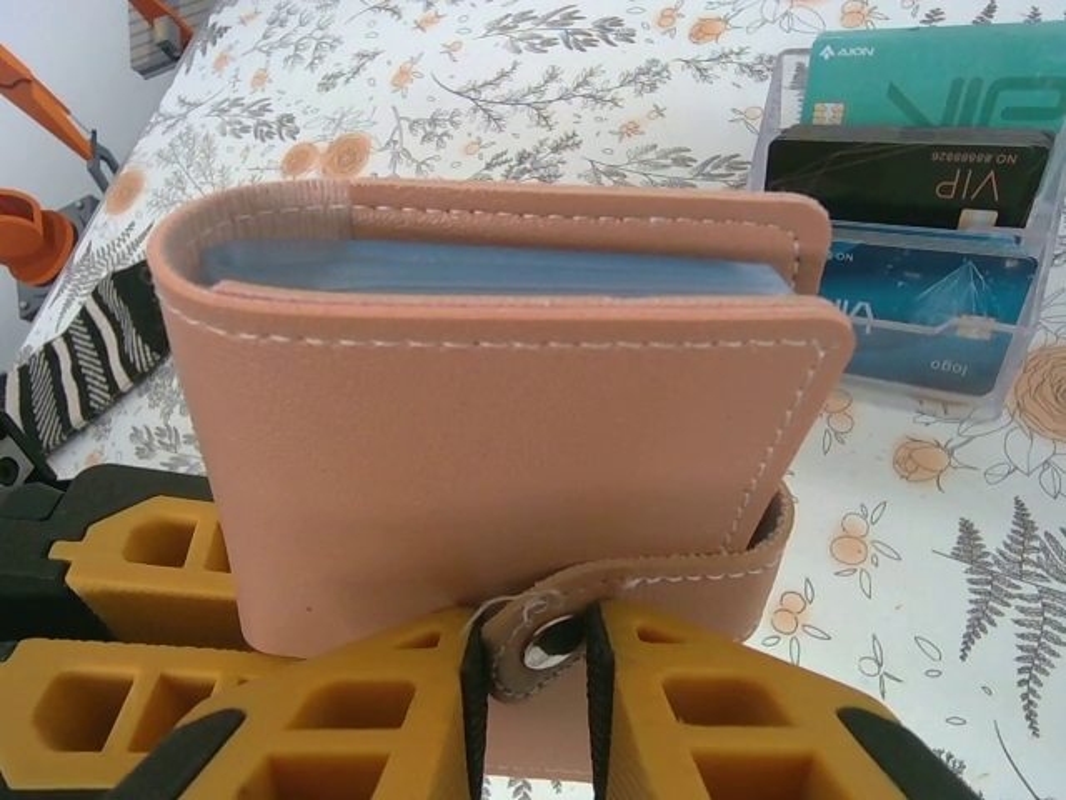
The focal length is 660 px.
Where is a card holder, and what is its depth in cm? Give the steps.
Position in the image: (523, 457)
Edges: (207, 469), (782, 488)
Size in the image = √((782 − 207)² + (488 − 469)²) = 575 px
Real size ≈ 6.6 cm
Depth = focal length × real size ÷ size in the image = 660 × 6.6 ÷ 575 = 7.6 cm
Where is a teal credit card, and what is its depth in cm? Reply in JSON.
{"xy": [968, 75], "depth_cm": 23.1}
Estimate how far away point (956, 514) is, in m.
0.243
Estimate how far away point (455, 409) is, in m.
0.066
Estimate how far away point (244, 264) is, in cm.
7.2
